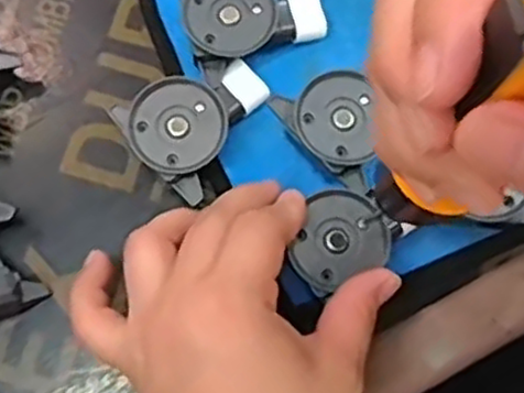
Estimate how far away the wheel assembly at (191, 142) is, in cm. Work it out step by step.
Opposite edges: (147, 169), (249, 67)
Actual size ~ 6.5 cm
Size in pixels = sqrt((249 - 147)**2 + (169 - 67)**2) = 144 px
Focal length ~ 760 px
Depth = focal length * actual size / size in pixels = 760 * 6.5 / 144 = 34.3 cm
